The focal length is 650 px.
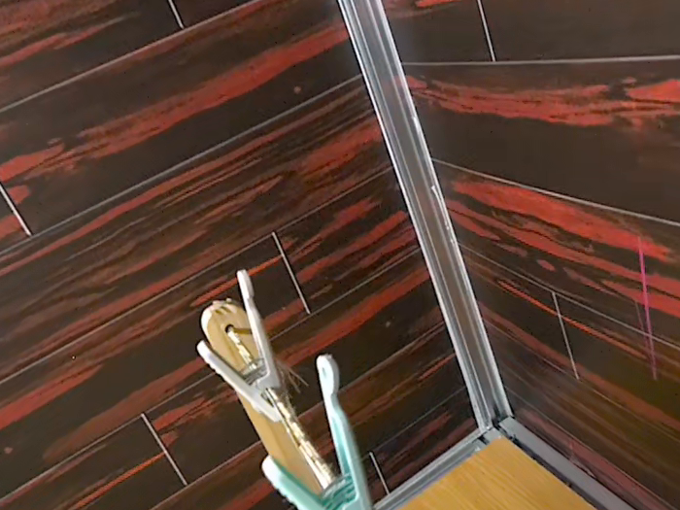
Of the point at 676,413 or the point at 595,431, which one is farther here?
the point at 595,431

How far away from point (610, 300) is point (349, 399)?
431 mm

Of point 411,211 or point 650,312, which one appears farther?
point 411,211

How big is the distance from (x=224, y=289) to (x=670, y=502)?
553 mm

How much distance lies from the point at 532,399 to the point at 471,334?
12.3cm

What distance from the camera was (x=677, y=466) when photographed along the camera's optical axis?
1.951 feet

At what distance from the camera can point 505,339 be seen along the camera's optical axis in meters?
0.847

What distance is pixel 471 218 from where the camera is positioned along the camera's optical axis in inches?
30.56

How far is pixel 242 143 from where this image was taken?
783 millimetres

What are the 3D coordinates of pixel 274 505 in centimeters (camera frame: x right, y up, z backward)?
(-8.8, -33.0, -89.6)

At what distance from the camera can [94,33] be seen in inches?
27.85

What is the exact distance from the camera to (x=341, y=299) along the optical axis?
0.871 metres

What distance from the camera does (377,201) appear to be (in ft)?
2.825

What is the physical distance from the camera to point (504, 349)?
0.871 metres

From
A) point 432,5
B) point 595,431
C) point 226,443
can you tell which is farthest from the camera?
point 226,443

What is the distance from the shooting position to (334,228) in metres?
0.846

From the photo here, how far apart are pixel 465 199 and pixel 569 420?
0.935 feet

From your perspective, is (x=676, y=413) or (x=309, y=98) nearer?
(x=676, y=413)

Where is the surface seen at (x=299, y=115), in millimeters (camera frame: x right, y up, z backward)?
(-43, 151, -802)

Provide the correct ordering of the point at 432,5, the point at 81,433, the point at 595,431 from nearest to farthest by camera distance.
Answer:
the point at 432,5 → the point at 595,431 → the point at 81,433

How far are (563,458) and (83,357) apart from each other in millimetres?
620

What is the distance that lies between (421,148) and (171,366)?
397 millimetres

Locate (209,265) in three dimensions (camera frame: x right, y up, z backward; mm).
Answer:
(-151, -16, -796)
